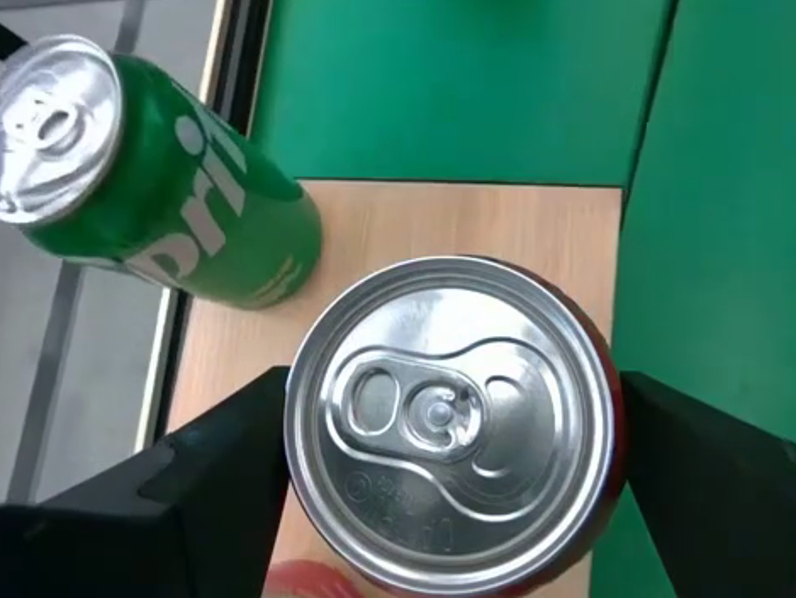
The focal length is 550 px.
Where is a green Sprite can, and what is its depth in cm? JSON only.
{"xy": [117, 172], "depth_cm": 14.6}
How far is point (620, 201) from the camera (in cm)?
22.1
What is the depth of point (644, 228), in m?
0.26
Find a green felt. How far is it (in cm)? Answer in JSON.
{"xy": [433, 82], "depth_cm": 30.7}
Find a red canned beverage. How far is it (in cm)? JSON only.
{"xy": [457, 428], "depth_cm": 8.6}
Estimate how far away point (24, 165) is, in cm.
14.4
